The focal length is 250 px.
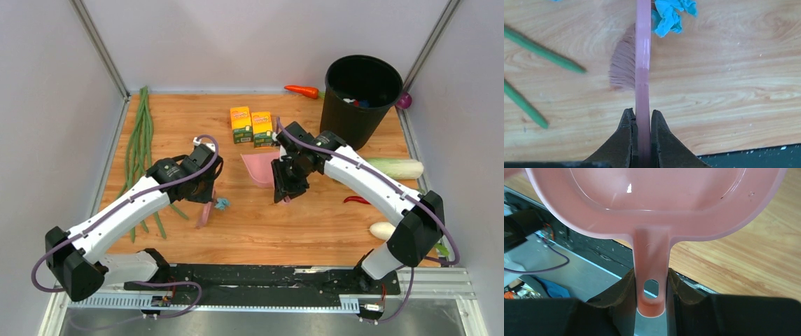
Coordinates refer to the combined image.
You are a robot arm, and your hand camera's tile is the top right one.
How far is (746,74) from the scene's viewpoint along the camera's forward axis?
295mm

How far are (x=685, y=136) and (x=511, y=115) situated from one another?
0.747 ft

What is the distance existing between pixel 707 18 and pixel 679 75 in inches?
2.83

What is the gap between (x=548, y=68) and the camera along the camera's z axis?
11.42 inches

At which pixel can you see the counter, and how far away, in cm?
(773, 60), 28.9 cm

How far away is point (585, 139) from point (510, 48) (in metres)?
0.145

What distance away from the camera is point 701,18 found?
270 millimetres

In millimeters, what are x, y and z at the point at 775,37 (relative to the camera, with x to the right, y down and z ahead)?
(138, -52, 280)

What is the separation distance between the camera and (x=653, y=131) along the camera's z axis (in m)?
0.107

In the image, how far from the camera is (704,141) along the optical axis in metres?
0.330

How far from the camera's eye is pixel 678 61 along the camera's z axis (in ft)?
0.948

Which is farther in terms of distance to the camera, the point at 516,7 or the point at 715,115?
the point at 715,115

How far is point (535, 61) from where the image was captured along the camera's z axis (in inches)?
11.28

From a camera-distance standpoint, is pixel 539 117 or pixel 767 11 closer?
pixel 767 11

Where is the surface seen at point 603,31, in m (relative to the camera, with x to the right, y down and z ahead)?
(-0.054, -0.059, 0.275)

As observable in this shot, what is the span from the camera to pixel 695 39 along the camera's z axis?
27.9cm

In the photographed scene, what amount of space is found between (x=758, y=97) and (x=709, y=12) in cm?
12.4

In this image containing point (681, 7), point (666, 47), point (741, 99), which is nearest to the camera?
point (681, 7)
